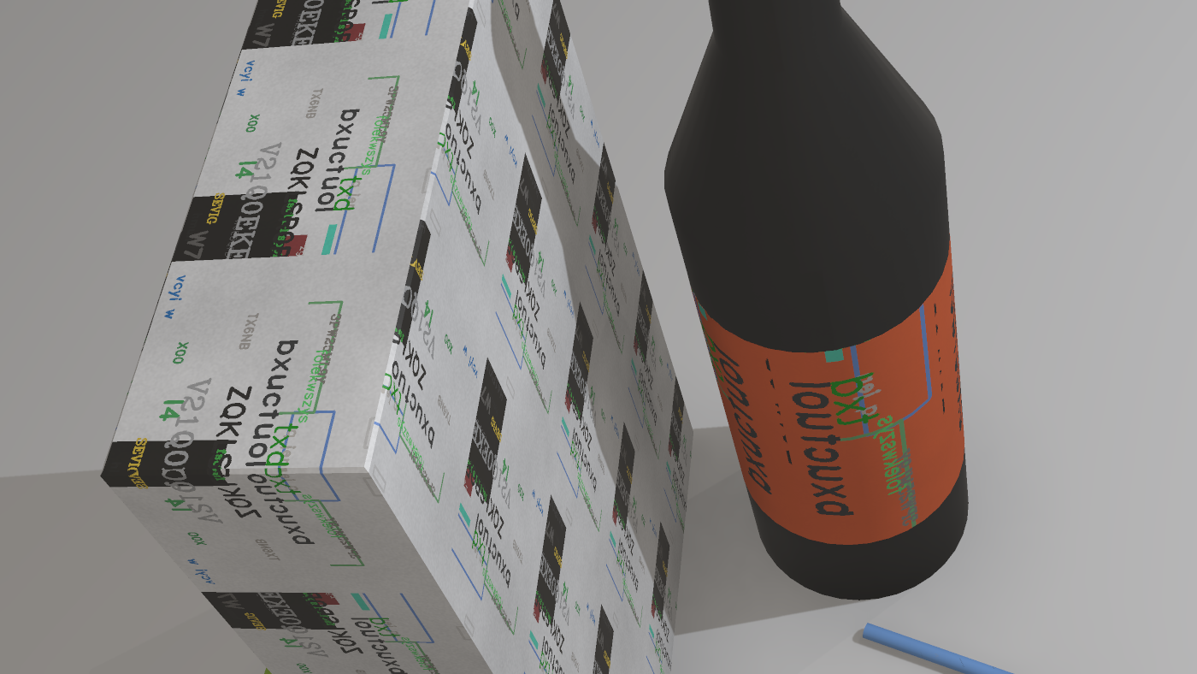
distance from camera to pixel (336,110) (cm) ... 37
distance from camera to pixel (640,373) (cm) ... 54
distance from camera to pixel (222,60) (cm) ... 82
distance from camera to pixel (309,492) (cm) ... 32
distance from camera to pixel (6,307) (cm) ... 75
